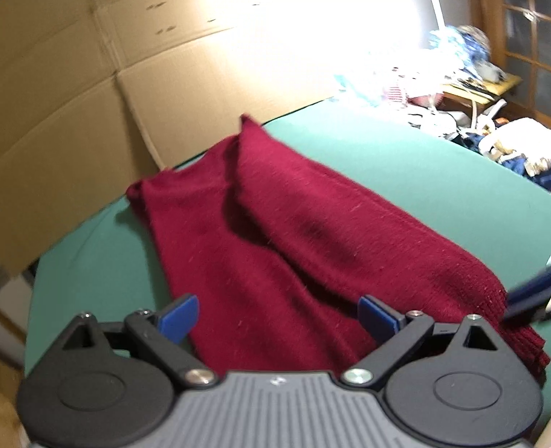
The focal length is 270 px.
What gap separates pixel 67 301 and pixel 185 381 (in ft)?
1.235

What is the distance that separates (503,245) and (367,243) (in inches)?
6.15

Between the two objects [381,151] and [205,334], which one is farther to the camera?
[381,151]

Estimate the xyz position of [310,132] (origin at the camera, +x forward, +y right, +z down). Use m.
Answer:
(0.481, 0.065, -0.170)

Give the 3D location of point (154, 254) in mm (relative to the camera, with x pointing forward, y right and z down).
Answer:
(325, -157, 39)

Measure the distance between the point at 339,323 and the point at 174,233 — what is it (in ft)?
0.711

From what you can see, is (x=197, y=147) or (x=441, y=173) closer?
(x=441, y=173)

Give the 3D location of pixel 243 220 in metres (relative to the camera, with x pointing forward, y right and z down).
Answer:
(0.298, -0.035, -0.004)

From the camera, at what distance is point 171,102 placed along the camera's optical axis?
0.476m

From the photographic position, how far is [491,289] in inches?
6.08

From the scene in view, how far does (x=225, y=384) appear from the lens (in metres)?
0.057

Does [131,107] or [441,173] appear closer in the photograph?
[441,173]

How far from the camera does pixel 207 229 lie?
300 millimetres

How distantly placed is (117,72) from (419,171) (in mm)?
561

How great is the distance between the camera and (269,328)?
189 millimetres

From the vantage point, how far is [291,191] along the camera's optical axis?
1.000 ft

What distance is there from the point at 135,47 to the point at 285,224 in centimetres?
47.5

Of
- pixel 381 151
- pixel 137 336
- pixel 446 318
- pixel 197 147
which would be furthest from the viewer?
pixel 197 147

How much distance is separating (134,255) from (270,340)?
24.6 cm

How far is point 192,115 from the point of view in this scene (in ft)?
1.651

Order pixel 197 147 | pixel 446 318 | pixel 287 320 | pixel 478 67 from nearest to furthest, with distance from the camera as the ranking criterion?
pixel 446 318 → pixel 287 320 → pixel 197 147 → pixel 478 67

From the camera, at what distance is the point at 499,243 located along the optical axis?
0.211 metres

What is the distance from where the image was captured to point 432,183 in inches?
11.90
